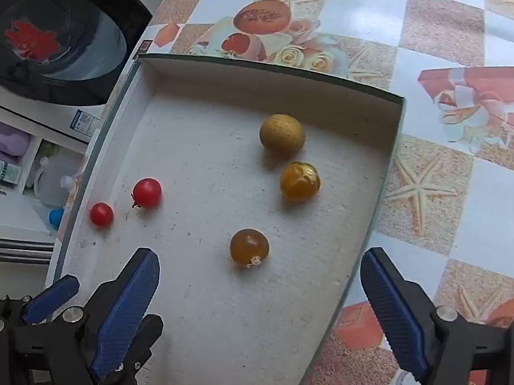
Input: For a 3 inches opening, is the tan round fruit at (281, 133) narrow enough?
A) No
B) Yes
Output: B)
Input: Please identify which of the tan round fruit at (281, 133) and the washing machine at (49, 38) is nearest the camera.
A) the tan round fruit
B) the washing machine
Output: A)
